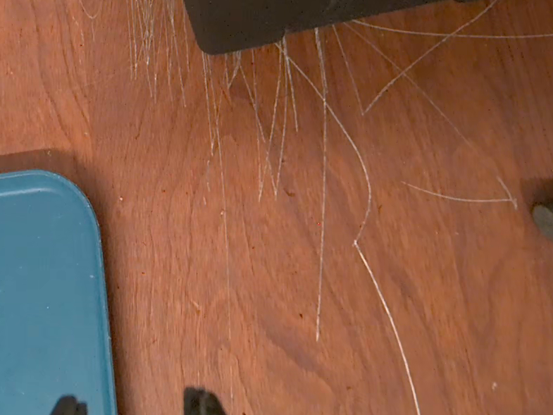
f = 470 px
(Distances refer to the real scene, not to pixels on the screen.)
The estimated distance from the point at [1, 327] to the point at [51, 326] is 2.7 centimetres.
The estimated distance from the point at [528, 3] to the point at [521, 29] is 1.2 centimetres.
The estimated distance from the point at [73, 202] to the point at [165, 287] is 6.2 centimetres.
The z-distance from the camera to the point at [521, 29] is 24.7 centimetres.
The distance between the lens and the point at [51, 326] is 22.1 centimetres.
